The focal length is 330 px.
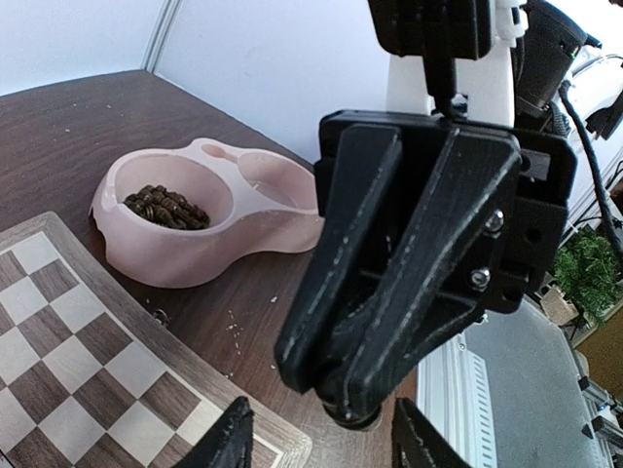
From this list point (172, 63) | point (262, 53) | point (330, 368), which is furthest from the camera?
point (172, 63)

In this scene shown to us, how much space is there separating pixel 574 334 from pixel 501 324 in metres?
3.42

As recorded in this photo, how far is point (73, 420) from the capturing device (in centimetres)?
13.1

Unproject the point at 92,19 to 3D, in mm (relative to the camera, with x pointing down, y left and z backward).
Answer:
(-411, 416, -401)

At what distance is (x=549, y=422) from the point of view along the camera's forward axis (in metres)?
0.39

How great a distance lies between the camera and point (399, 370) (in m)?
0.07

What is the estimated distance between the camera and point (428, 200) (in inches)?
3.01

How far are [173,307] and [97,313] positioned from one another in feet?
0.24

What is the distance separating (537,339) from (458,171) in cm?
69.8

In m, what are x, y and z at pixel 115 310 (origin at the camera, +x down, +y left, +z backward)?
(0.047, 0.145, -0.198)

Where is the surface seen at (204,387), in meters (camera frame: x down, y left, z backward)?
(0.096, 0.077, -0.196)

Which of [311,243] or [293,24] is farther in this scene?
[293,24]

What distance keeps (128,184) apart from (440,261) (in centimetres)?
32.3

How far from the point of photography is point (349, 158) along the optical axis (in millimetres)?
95

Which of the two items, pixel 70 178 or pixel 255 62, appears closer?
pixel 70 178

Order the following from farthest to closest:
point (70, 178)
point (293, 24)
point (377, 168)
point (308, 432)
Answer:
point (293, 24)
point (70, 178)
point (308, 432)
point (377, 168)

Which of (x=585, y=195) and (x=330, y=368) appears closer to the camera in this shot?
(x=330, y=368)

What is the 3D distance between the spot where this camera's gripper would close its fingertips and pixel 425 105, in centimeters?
11.1

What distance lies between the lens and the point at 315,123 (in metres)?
0.64

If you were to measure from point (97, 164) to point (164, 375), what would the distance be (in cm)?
28.2

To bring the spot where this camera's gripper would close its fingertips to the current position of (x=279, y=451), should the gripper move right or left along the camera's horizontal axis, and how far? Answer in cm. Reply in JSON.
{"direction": "left", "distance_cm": 2.8}

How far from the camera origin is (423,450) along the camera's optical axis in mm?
63

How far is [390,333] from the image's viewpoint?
0.06 m

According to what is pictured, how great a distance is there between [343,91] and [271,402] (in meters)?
0.57

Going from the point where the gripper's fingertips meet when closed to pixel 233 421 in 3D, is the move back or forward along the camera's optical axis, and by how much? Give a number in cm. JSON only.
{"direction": "back", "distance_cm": 1.7}

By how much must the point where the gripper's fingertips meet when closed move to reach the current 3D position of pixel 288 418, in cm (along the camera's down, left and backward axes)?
(8.4, 2.6, -14.0)

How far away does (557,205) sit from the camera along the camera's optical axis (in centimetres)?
9.4
